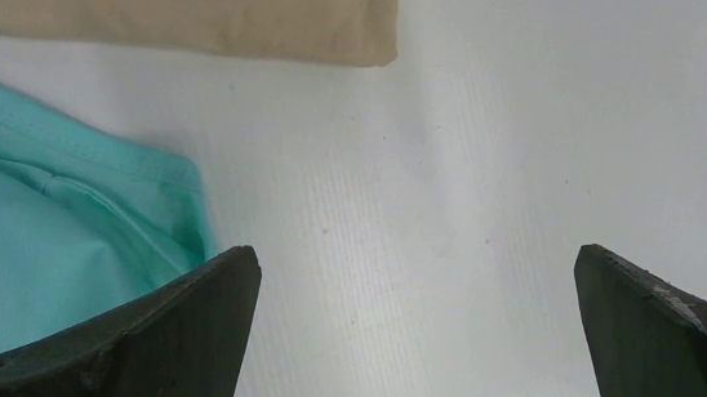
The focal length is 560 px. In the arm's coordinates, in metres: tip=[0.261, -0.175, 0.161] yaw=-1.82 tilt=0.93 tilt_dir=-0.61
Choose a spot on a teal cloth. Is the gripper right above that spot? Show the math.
Teal cloth: at (36, 217)
Where the gripper would land: (292, 215)
Offset right in the image ≈ -0.107 m
Offset up in the image ≈ 0.006 m
Image right, in the arm's axes = (cos(yaw), sin(yaw)) = (cos(-1.82), sin(-1.82)) = (-0.247, -0.969)
Image up, in the arm's axes = (-sin(yaw), cos(yaw)) = (0.969, -0.247)
Move = offset right · image right + offset up · image up = -0.107 · (-0.247, -0.969) + 0.006 · (0.969, -0.247) = (0.032, 0.102) m
New position = tip + move = (0.261, -0.175) + (0.032, 0.102) = (0.293, -0.073) m
Distance to move = √(0.032² + 0.102²) = 0.107 m
Lined up (within 0.02 m)? 0.107 ≥ 0.02, so no
